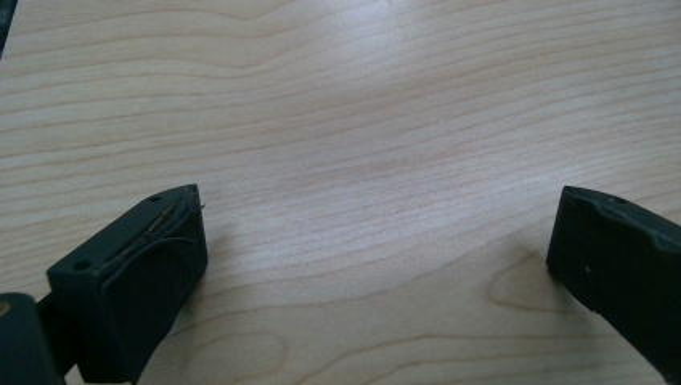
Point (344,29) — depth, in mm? 131 mm.
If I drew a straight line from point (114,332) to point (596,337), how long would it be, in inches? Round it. 4 in.
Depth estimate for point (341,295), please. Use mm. 91 mm.
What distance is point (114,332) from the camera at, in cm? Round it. 6 cm.
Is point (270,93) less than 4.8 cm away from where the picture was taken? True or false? False.
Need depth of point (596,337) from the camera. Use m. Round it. 0.09 m.
